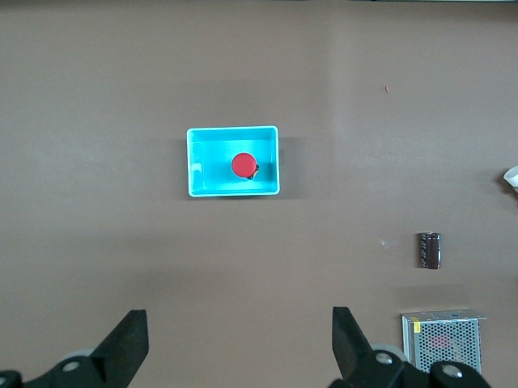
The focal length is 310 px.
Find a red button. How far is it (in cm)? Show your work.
Location: (244, 162)
Endpoints: (231, 165), (256, 165)
Size in pixels = 256 - 231 = 25 px
True size ≈ 3.9 cm
Depth = focal length · true size / size in pixels = 310 · 3.9 / 25 = 48.4 cm
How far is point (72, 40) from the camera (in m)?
0.56
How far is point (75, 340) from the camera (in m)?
0.57
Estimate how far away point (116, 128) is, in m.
0.57
